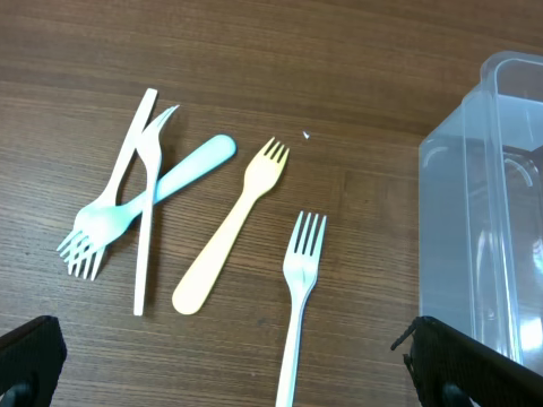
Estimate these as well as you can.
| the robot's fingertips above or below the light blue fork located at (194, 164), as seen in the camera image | Below. |
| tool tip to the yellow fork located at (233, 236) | 0.188 m. |
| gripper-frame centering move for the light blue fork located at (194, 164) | 0.036 m left, 0.028 m down. |
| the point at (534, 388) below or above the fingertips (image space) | Below. |
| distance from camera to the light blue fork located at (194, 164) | 0.294 m. |
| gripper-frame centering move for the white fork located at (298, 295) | 0.044 m right, 0.108 m down. |
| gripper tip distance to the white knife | 0.184 m. |
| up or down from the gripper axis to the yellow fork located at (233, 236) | Down. |
